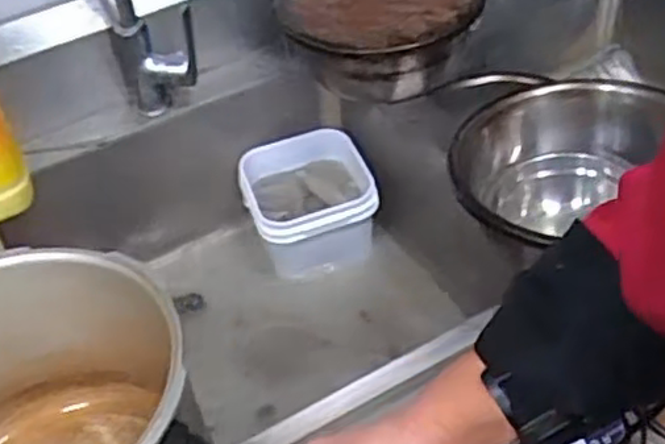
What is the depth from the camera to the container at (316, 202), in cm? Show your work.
Edge pixels: (293, 136), (331, 270)
Real size parallel to the image plane ~ 20.7 cm
Apparent size = sqrt((331 - 293)**2 + (270 - 136)**2) = 139 px
Focal length ~ 820 px
Depth = focal length * real size / apparent size = 820 * 20.7 / 139 = 122.1 cm
